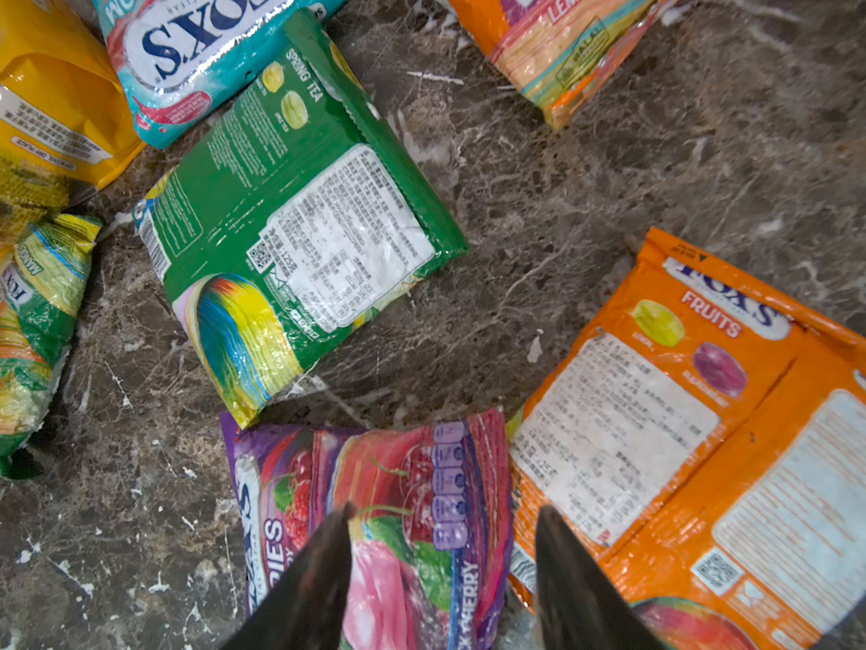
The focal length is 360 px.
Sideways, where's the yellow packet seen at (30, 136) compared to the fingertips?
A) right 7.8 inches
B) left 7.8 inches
B
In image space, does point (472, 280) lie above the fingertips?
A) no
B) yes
B
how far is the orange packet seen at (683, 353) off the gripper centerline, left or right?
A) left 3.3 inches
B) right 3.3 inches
B
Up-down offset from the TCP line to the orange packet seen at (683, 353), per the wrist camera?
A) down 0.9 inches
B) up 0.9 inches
B
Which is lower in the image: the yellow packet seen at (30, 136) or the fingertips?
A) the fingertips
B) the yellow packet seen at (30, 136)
A
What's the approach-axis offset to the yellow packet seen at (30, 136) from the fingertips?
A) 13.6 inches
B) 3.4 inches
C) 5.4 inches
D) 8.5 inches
C
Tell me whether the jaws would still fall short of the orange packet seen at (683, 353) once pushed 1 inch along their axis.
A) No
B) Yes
B
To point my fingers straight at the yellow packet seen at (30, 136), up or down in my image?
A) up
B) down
A
